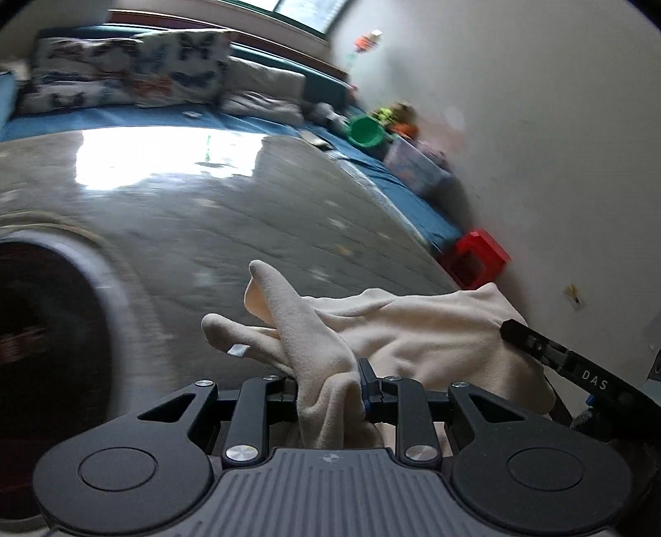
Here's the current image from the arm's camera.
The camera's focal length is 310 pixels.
true distance the spot at (x=131, y=80) to the spot at (x=434, y=271) (metres) = 1.610
est. distance the red stool near (x=479, y=256) to the cream fleece garment near (x=413, y=326) (metres) = 1.524
the cream fleece garment near (x=413, y=326) distance from lens (metres) = 0.237
the grey quilted mattress near (x=248, y=207) z-depth (metres) = 0.362
